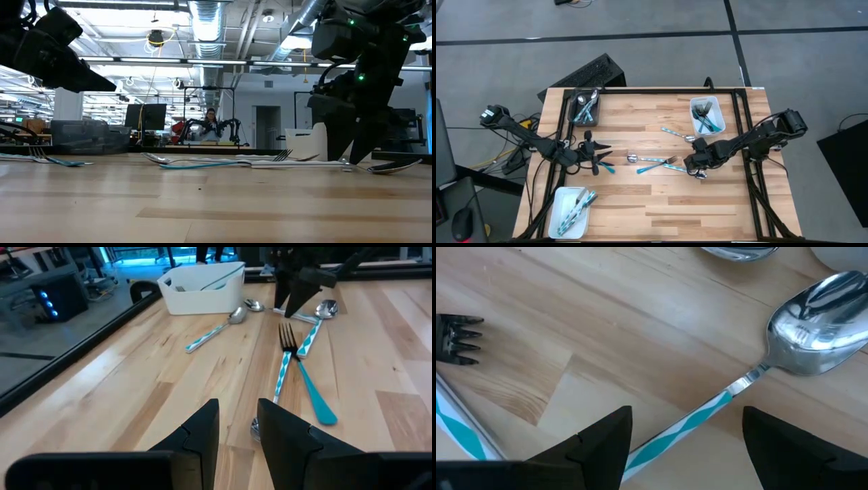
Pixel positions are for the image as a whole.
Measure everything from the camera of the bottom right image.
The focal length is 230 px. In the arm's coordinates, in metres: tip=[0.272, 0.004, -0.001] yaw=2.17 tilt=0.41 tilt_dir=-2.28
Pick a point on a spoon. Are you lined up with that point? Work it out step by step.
Spoon: pixel (798, 345)
Going straight down, the gripper lands at: (690, 414)
Offset right in the picture ≈ 0.047 m
Offset up in the picture ≈ 0.031 m
Picture right, in the arm's axes = (cos(yaw), sin(yaw)) = (cos(2.17), sin(2.17)) = (-0.564, 0.826)
Picture up, in the arm's axes = (-sin(yaw), cos(yaw)) = (-0.826, -0.564)
Move = offset right × picture right + offset up × picture up = 0.047 × (-0.564, 0.826) + 0.031 × (-0.826, -0.564) = (-0.052, 0.021) m
New position = tip + move = (0.272, 0.004) + (-0.052, 0.021) = (0.220, 0.025) m
Distance to move = √((-0.052)² + 0.021²) = 0.056 m
Lined up (within 0.02 m)? 0.056 ≥ 0.02, so no
